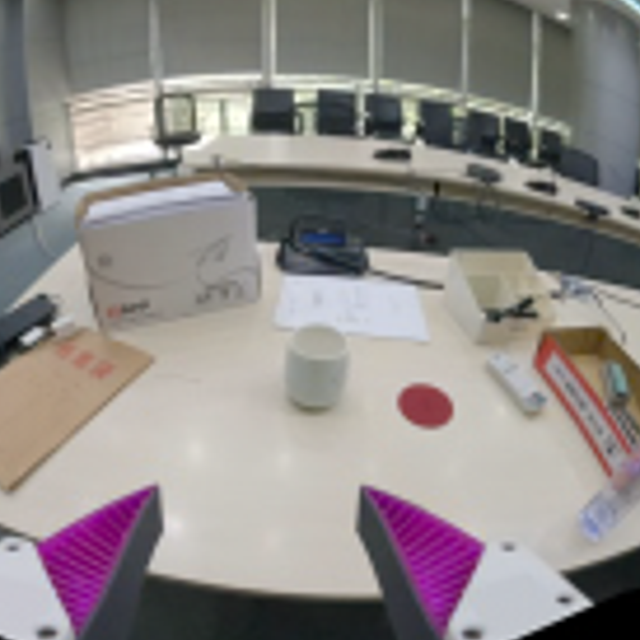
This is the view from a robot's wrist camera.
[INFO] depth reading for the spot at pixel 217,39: 13 feet
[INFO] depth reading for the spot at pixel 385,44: 15 feet
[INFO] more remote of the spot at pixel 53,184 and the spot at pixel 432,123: the spot at pixel 432,123
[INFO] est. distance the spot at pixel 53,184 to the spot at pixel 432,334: 14 feet
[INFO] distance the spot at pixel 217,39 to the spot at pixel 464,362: 17 feet
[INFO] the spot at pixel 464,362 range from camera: 2 feet
